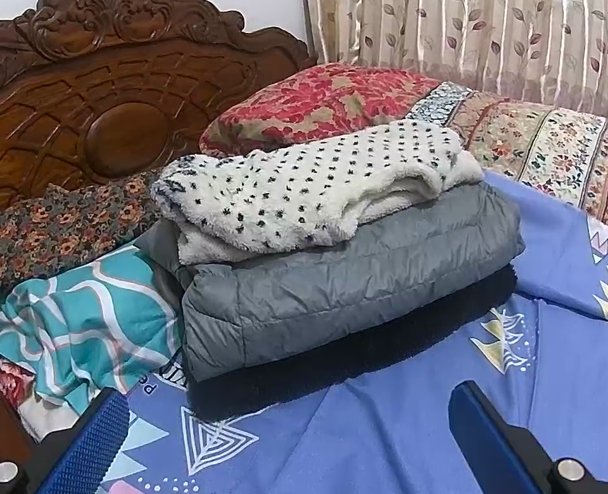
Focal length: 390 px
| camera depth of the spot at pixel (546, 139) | 652 millimeters |
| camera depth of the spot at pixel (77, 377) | 412 millimeters |
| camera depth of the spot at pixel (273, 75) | 1217 millimeters |
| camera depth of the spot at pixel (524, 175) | 648 millimeters |
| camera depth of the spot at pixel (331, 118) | 802 millimeters |
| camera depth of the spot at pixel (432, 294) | 436 millimeters |
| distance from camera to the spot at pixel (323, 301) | 391 millimeters |
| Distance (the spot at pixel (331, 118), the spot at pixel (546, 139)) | 456 millimeters |
